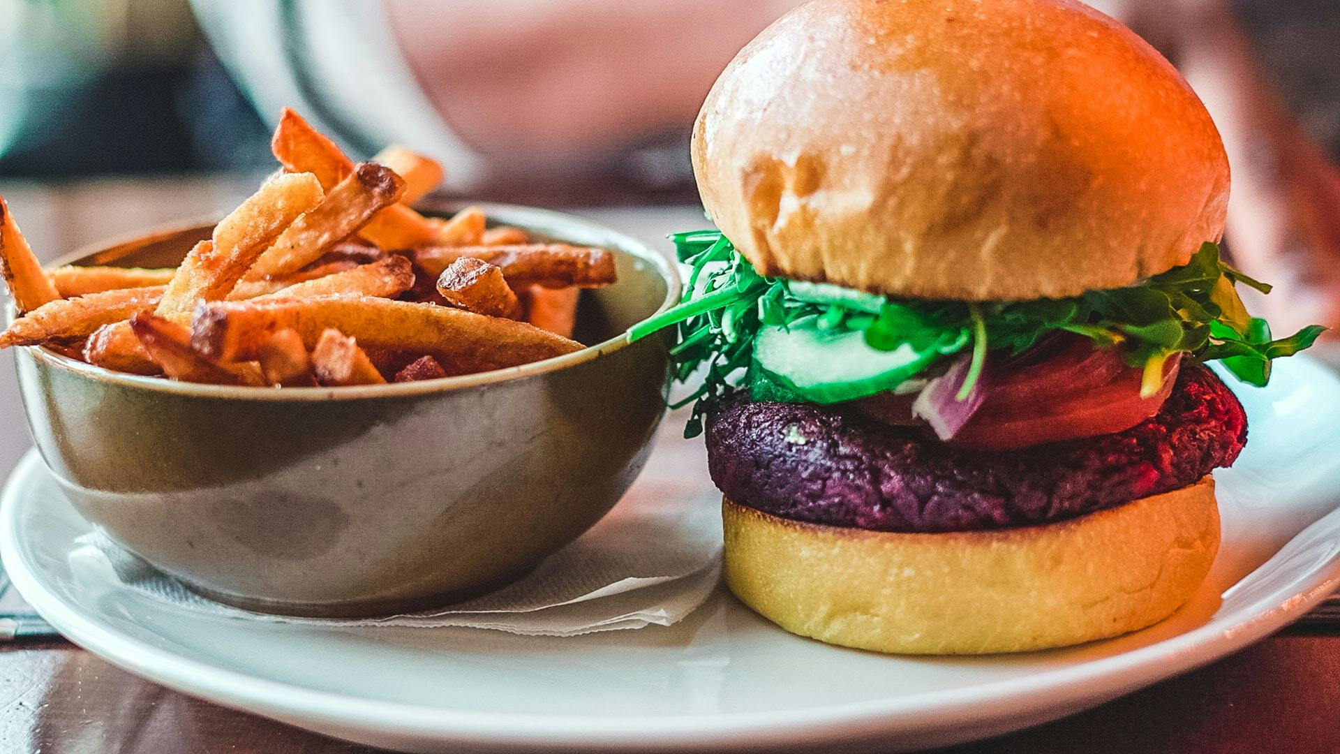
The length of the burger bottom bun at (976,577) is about 3.7in.
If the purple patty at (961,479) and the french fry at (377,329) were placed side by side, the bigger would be the purple patty.
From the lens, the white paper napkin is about 13.6in away.
